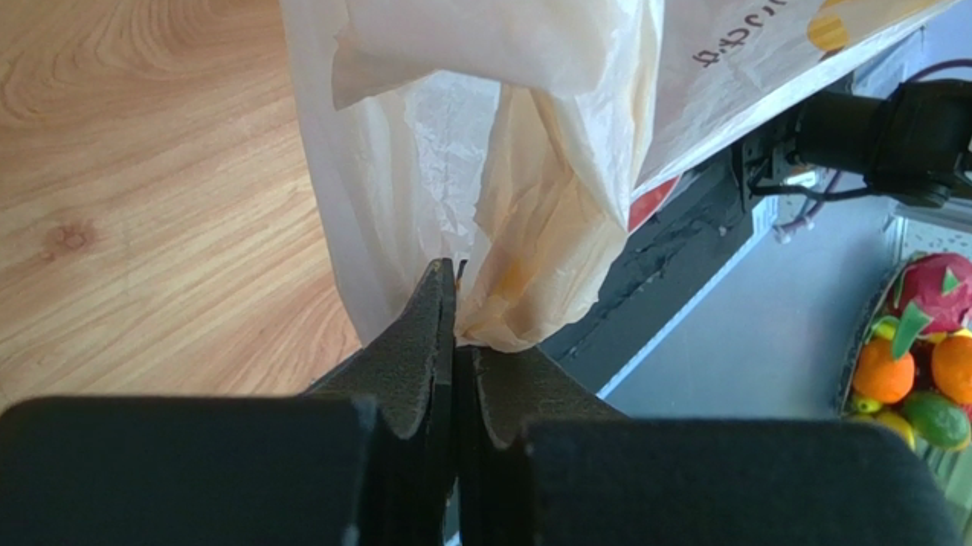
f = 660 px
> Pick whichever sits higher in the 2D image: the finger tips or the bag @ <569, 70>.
In the 2D image, the bag @ <569, 70> appears higher than the finger tips.
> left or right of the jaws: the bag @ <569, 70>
Right, that's it.
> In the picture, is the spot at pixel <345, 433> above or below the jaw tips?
The spot at pixel <345, 433> appears below the jaw tips in the picture.
